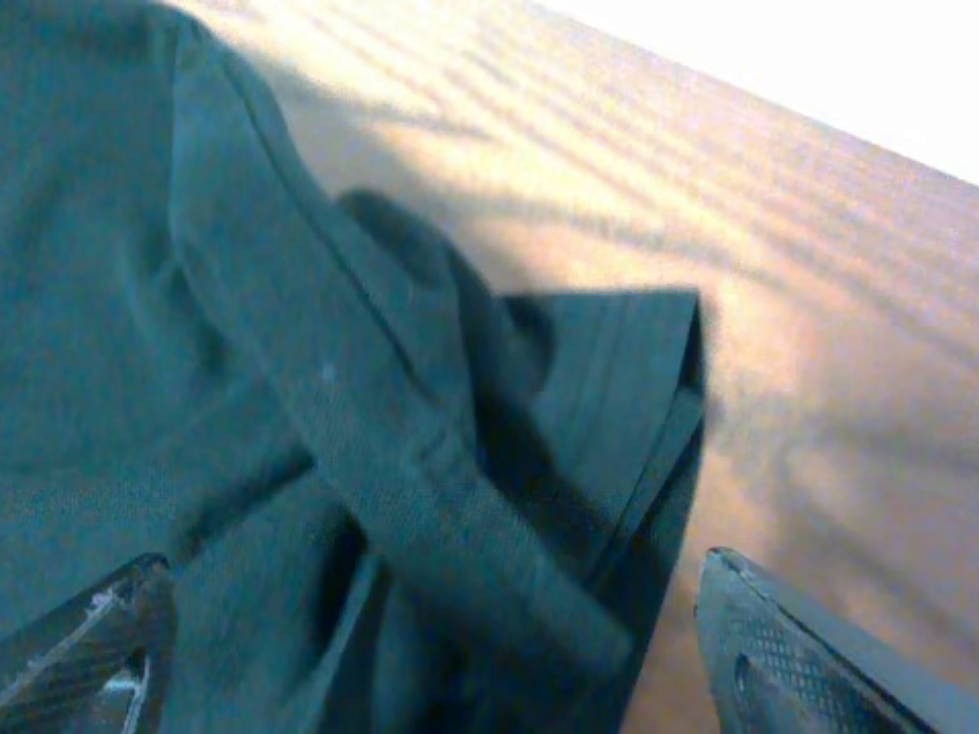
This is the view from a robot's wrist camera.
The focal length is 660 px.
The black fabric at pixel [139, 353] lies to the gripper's left.
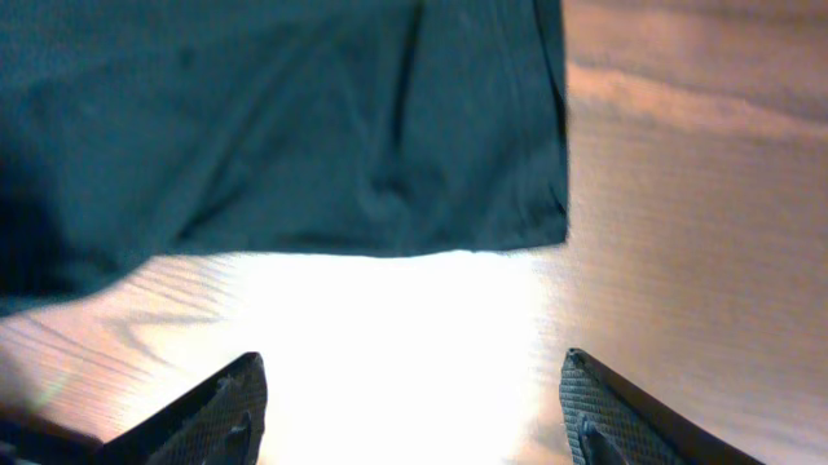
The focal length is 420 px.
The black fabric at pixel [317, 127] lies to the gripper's left.
